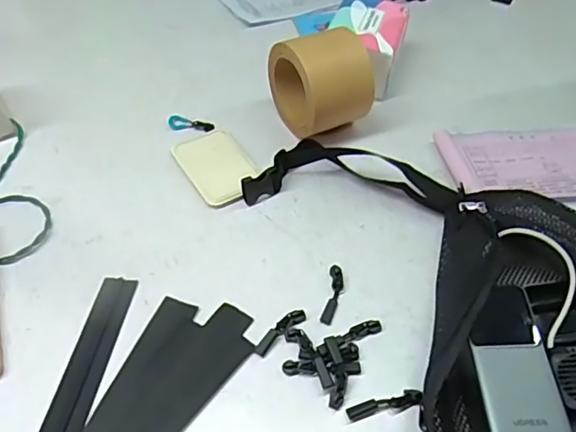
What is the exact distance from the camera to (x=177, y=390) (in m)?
0.405

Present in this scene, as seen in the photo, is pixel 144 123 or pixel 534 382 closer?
pixel 534 382

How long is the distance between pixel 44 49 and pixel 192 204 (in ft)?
1.131

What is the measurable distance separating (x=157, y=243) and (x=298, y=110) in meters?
0.206

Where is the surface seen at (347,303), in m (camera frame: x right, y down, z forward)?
(0.051, 0.076, 0.459)

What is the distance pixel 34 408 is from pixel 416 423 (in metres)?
0.284

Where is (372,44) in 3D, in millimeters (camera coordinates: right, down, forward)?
(98, -200, 613)

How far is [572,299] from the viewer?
0.432m

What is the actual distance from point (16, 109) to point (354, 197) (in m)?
0.404

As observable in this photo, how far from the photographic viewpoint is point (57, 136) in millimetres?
596

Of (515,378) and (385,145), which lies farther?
(385,145)

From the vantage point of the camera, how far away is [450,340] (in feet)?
1.263

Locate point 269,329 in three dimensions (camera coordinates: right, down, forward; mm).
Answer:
(-15, 94, 433)

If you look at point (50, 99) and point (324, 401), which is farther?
point (50, 99)

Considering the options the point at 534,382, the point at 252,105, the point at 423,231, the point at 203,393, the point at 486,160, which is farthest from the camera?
the point at 252,105

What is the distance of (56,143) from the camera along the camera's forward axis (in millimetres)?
589

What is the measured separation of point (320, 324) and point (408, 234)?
13.3 cm

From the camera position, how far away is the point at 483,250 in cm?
44.4

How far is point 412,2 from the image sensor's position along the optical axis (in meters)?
0.804

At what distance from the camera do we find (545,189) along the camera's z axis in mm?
547

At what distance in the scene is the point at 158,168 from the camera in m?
0.569

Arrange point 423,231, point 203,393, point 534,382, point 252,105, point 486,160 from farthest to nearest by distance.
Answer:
point 252,105 > point 486,160 > point 423,231 > point 203,393 > point 534,382

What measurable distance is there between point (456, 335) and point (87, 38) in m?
0.615
